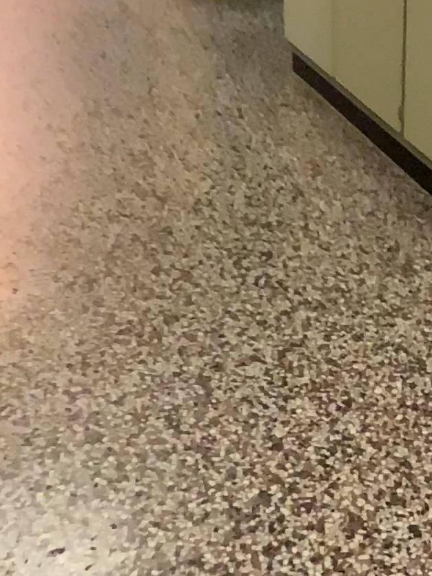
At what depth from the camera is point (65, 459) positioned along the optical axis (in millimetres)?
2348

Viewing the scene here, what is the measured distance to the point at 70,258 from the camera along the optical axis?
10.2 ft

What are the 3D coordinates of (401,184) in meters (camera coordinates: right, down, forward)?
(0.58, -0.32, 3.41)

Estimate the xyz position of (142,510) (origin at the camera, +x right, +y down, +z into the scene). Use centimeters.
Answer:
(-14, 42, 220)

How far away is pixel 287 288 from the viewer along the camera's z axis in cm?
290

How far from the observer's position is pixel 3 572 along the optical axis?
6.78 ft

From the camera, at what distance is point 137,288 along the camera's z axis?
9.69 feet

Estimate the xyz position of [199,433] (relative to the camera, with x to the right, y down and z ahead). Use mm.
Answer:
(-34, 305, 2402)

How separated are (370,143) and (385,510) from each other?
1.82 m

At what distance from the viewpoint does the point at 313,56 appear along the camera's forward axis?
4.13 m

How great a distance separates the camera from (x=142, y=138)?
3880mm

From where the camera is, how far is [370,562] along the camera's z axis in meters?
2.04

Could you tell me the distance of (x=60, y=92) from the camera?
14.3 feet

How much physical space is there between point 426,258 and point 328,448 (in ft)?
2.79
